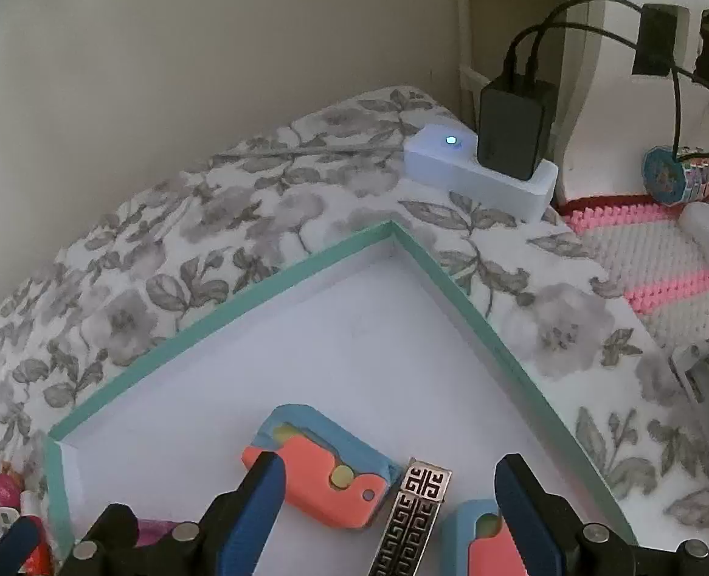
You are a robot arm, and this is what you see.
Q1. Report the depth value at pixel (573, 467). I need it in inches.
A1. 5.3 inches

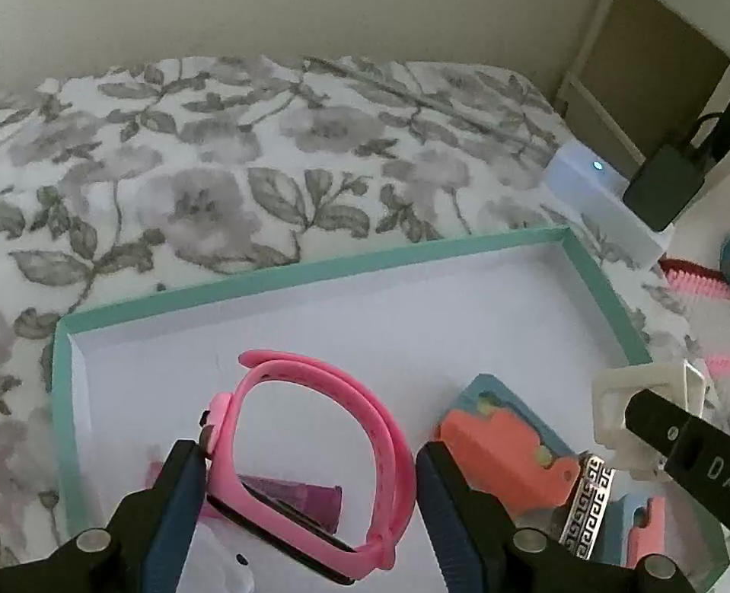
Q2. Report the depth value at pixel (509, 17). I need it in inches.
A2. 17.2 inches

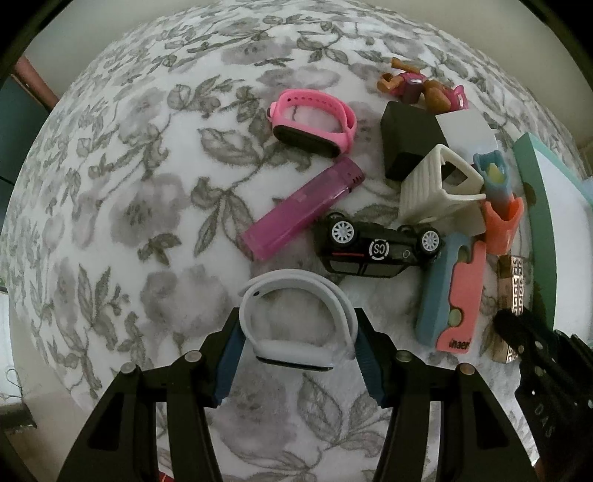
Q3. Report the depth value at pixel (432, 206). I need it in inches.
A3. 3.7 inches

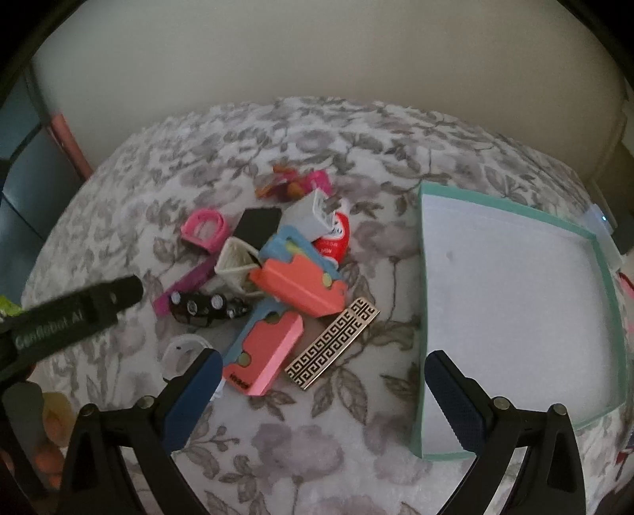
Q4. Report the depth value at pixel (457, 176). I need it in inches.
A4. 9.9 inches

